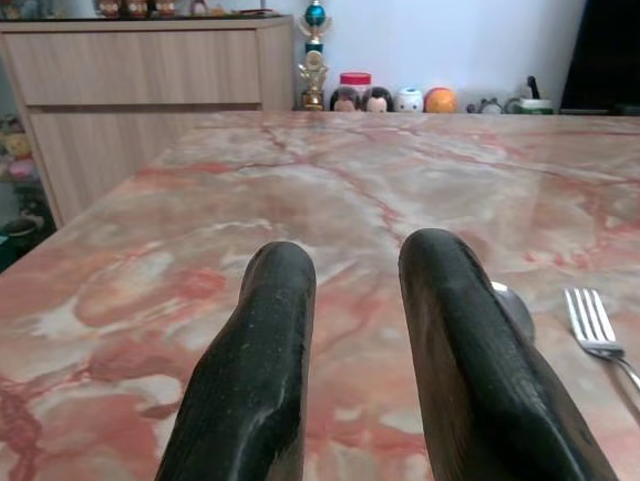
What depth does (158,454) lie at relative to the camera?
0.680ft

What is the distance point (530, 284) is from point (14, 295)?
1.220 ft

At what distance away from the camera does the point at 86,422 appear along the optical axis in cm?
22.4

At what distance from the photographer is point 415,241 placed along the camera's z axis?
0.103m

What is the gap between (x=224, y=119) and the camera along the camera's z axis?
82.4cm

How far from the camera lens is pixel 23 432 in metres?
0.220

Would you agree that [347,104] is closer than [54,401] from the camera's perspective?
No

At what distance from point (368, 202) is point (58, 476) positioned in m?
0.347

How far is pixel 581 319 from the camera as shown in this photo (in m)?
0.285

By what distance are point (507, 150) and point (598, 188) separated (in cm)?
16.3

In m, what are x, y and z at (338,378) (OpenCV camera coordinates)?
(0.010, 0.076, 0.248)

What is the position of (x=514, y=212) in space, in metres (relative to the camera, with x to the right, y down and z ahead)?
(0.192, -0.028, 0.442)

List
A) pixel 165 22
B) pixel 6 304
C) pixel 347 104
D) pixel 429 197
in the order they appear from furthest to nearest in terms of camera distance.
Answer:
pixel 347 104 → pixel 165 22 → pixel 429 197 → pixel 6 304

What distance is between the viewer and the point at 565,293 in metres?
0.315

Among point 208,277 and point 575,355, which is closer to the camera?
point 575,355

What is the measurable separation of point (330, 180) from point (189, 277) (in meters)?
0.241

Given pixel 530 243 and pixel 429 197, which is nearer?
pixel 530 243

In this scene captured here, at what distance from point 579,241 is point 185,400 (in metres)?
0.406

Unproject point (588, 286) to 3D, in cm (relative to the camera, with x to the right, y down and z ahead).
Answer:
(19.4, 3.3, 32.2)

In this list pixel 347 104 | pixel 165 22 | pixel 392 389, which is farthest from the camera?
pixel 347 104

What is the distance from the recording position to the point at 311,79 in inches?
54.81

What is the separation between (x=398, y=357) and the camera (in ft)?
0.857

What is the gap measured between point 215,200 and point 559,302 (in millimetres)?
339
